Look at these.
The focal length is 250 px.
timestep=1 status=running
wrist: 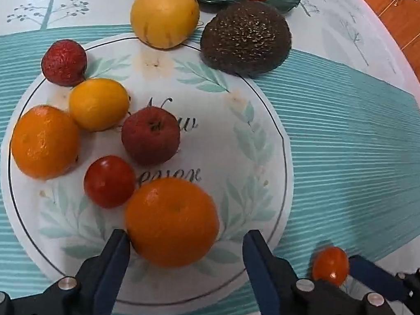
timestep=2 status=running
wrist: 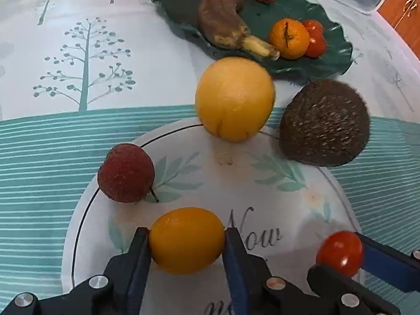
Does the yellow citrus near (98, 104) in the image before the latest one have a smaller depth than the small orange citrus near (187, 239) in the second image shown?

no

